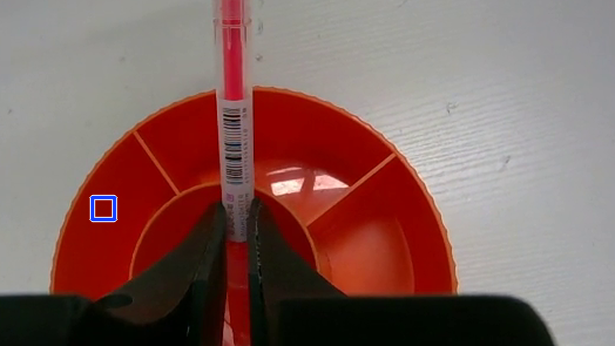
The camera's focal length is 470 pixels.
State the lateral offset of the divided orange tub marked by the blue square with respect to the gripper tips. Left 0.058 m.
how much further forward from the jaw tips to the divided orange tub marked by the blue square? 0.024 m.
